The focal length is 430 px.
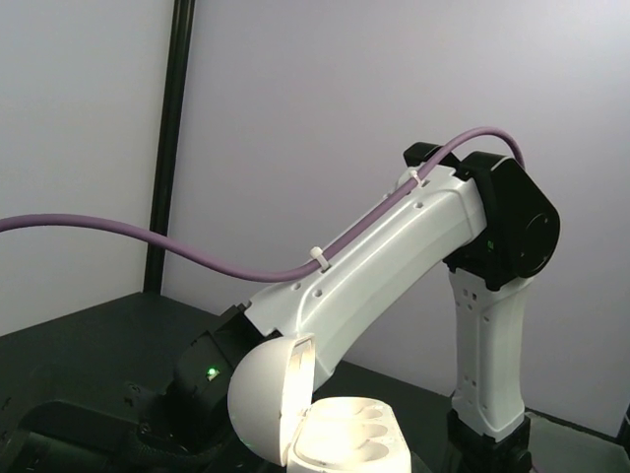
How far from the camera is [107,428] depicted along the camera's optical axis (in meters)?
0.219

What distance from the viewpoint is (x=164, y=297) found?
38.94 inches

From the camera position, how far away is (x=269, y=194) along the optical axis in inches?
35.72

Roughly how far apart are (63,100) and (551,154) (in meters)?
0.824

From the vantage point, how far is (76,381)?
0.228 meters

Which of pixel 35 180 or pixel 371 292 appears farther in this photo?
pixel 35 180

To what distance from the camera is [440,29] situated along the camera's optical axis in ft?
2.415

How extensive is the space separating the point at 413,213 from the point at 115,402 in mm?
209

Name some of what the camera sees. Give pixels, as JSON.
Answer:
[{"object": "case", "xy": [351, 436]}]

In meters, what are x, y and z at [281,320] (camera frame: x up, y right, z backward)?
(-0.050, -0.020, -0.259)

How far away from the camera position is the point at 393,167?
0.800 m

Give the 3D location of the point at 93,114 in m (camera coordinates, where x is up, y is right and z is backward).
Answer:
(0.219, -0.398, -0.800)

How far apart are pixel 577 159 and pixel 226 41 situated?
2.325 ft

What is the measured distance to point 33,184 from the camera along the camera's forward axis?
0.737m

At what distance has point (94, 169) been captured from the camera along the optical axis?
2.736 feet

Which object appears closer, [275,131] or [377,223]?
[377,223]

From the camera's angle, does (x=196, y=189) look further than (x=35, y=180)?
Yes

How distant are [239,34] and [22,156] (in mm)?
456
